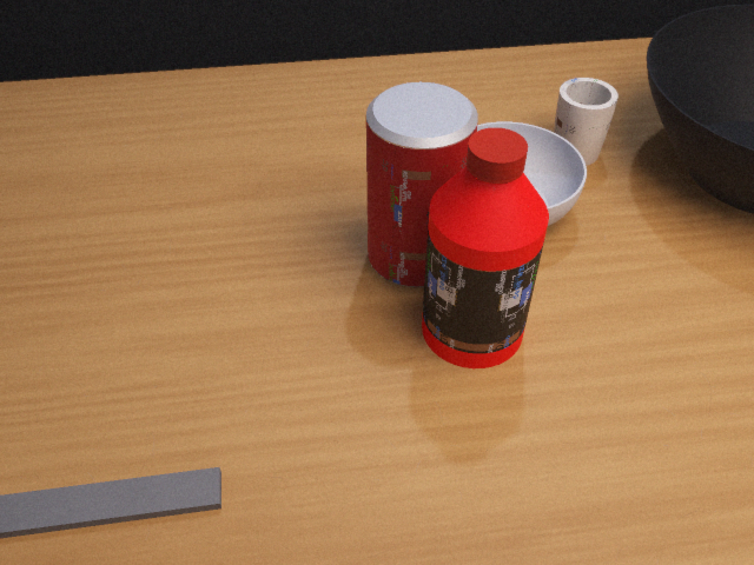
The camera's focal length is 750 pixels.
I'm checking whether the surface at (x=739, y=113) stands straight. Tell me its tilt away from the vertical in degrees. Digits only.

38

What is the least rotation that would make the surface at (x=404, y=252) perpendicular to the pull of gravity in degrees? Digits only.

90

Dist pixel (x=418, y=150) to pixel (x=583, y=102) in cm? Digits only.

23.6

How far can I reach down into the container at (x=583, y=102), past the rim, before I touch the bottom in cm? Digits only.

4.7

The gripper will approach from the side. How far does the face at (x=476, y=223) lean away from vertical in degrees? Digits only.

34

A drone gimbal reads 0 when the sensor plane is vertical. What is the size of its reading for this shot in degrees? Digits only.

46

